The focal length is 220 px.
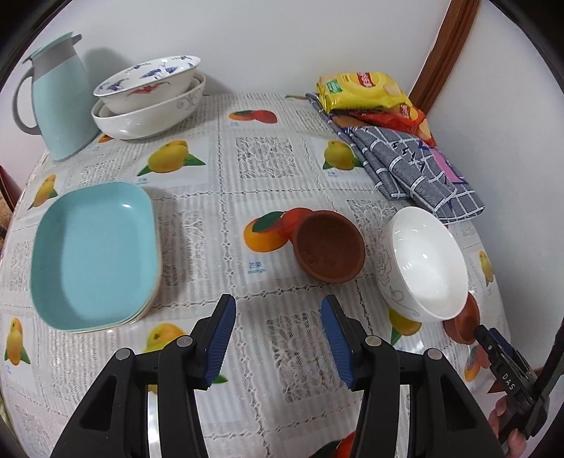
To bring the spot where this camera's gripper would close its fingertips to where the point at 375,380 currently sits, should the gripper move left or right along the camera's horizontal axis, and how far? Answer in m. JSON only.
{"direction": "right", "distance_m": 0.031}

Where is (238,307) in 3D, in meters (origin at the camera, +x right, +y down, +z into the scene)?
(-0.034, 0.053, 0.178)

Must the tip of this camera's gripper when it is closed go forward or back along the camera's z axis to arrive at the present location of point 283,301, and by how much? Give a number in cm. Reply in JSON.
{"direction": "forward", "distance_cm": 5.8}

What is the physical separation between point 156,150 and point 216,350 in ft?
0.915

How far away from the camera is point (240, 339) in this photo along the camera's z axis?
0.166 m

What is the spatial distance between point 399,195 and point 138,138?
0.389 m

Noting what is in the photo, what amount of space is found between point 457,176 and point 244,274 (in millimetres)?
452

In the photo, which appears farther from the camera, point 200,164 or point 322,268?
point 200,164

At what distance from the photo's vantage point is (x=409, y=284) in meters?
0.219

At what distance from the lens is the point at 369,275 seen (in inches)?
8.57

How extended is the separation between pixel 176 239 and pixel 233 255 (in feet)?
0.195

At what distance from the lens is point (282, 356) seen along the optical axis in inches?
6.50

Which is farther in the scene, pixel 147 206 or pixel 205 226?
pixel 205 226

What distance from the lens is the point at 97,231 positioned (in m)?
0.167

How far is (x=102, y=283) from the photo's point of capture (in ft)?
0.501

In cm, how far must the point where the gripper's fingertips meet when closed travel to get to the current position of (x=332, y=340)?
4.9

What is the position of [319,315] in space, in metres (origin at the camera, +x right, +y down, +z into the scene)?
(0.037, 0.064, 0.188)

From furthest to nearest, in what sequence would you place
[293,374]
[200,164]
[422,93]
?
[422,93], [200,164], [293,374]

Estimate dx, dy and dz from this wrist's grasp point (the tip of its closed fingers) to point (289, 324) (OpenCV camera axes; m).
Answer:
(0.010, 0.034, 0.049)

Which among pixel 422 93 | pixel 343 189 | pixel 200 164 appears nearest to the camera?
pixel 200 164

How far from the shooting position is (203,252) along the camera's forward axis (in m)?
0.196

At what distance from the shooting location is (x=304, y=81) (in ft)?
1.280

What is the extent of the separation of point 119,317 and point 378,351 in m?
0.193

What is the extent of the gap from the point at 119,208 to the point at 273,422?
24.9 centimetres

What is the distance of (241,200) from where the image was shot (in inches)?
9.10

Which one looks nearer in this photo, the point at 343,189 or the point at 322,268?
the point at 322,268

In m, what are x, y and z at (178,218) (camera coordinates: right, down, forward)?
(-0.104, -0.028, 0.207)
